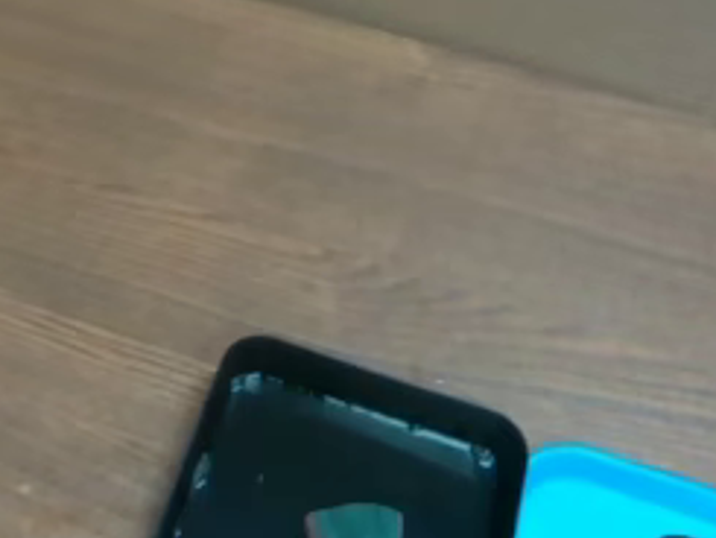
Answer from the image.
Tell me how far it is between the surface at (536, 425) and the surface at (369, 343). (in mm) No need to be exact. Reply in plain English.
Going straight from the surface at (536, 425) to the surface at (369, 343) covers 116 mm.
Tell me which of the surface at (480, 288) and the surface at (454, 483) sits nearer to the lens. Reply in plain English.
The nearer to the camera, of the surface at (480, 288) and the surface at (454, 483), is the surface at (454, 483).
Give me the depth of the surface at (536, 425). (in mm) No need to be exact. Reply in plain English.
The camera's distance to the surface at (536, 425) comes out to 639 mm.
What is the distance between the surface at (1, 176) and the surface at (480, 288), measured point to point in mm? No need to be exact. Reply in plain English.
Going straight from the surface at (1, 176) to the surface at (480, 288) covers 358 mm.
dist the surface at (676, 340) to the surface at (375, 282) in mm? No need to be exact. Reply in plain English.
The estimated distance from the surface at (375, 282) to the surface at (676, 340) is 207 mm.
